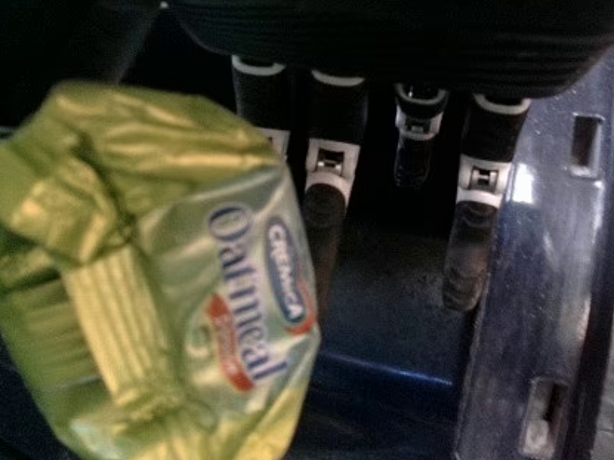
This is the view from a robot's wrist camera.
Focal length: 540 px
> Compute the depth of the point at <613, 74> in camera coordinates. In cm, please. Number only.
16.3
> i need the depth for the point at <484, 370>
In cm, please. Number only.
16.4
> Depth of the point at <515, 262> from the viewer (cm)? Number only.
16.8
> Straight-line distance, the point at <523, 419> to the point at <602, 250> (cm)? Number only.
5.9
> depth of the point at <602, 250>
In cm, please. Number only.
15.5
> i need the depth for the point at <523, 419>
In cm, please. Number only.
15.6
